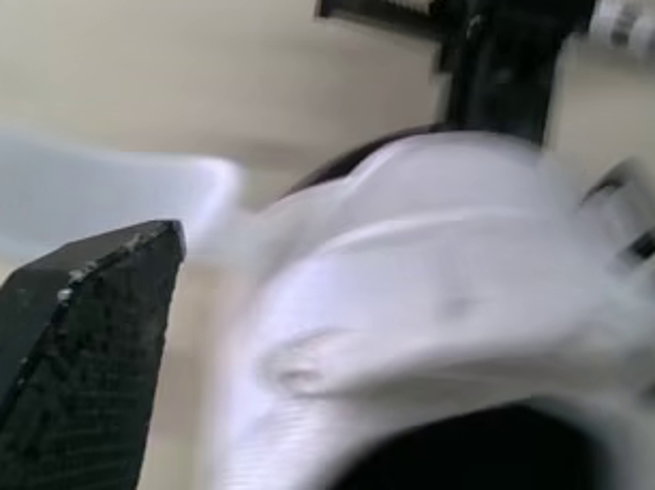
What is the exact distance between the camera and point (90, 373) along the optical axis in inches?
3.05

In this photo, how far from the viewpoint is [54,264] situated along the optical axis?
3.23 inches

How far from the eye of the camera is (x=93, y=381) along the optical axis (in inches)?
3.07

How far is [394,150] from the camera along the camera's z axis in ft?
0.60

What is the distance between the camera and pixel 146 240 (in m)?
0.10

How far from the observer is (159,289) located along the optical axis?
0.10 m

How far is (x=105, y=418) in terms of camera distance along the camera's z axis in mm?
81

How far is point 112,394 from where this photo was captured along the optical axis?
8.2 centimetres
